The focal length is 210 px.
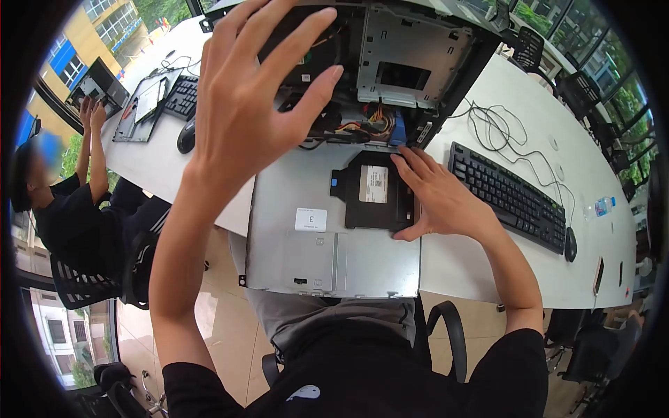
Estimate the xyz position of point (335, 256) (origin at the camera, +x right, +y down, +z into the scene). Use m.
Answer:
(-0.005, 0.074, 0.323)

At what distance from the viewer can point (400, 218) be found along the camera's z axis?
33.1cm

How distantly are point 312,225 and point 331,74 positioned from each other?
245mm

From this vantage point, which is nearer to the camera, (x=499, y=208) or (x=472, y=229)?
(x=472, y=229)

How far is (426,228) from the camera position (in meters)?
0.29

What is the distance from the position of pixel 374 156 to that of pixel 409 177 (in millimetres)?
84

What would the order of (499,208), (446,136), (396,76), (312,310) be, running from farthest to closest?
(312,310)
(446,136)
(499,208)
(396,76)

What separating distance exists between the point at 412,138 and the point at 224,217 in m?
0.36

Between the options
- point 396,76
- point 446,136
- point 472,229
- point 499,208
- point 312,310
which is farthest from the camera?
point 312,310

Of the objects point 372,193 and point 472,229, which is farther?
point 372,193

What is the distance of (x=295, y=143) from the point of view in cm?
15.7

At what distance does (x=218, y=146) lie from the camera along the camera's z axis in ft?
0.43

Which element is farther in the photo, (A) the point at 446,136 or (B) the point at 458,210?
(A) the point at 446,136

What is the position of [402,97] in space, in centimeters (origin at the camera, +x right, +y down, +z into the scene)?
(9.2, -16.0, 27.0)

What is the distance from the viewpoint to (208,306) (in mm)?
984

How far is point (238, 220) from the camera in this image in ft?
1.09

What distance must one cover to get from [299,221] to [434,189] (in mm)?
213

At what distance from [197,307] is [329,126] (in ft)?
4.32

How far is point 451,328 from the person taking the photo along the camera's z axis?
0.47 metres

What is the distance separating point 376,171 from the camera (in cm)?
34.8

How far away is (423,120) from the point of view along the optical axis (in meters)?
0.30

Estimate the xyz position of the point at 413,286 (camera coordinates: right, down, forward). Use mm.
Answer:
(125, 132, 325)

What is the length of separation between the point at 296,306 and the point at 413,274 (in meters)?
0.34
